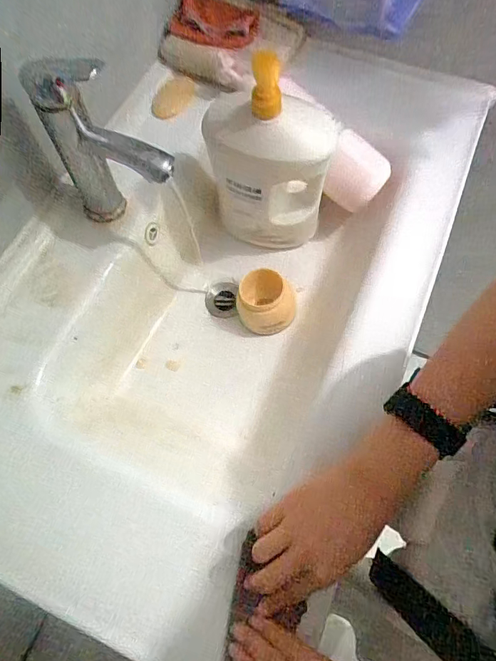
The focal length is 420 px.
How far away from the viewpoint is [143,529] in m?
0.40

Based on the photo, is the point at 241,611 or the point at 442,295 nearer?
the point at 241,611

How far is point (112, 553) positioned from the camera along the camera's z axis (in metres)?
0.39

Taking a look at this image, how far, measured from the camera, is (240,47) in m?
0.57

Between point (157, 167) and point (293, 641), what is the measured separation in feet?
1.40

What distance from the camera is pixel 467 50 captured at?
0.68m

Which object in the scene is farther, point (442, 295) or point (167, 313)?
point (442, 295)

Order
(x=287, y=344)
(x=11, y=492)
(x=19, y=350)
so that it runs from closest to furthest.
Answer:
(x=11, y=492)
(x=19, y=350)
(x=287, y=344)

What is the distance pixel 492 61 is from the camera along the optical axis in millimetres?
706

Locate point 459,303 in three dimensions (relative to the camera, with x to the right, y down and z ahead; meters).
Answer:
(0.447, -0.058, 0.889)

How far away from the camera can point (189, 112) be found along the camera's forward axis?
0.60m

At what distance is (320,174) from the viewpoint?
48.5 cm

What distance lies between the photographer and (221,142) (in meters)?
0.45

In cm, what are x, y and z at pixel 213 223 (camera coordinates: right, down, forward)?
(-5.1, -16.0, 62.6)

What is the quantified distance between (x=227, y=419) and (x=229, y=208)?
28.2 cm

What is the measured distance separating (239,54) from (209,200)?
19.7cm

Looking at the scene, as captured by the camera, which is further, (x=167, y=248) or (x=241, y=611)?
(x=167, y=248)

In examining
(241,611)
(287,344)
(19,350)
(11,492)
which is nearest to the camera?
(241,611)

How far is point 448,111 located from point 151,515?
0.65m

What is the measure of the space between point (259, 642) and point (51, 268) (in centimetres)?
43.3

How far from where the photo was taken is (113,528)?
396 millimetres

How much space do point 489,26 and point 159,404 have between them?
728 mm

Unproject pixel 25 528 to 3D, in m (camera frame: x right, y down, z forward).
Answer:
(-0.209, 0.186, 0.395)
